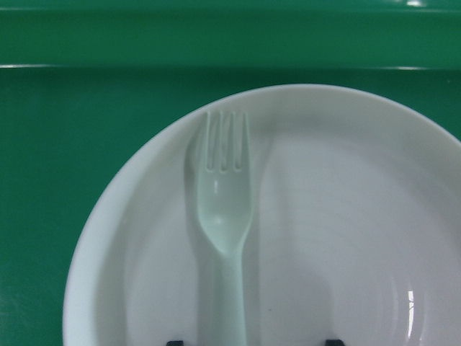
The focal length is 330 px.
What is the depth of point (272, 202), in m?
0.14
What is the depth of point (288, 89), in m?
0.13
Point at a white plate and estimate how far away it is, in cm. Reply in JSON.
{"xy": [353, 255], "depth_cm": 13.8}
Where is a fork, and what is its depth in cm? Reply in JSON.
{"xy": [225, 203], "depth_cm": 13.8}
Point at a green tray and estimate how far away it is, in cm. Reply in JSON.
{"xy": [99, 73], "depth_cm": 14.8}
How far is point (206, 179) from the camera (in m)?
0.14
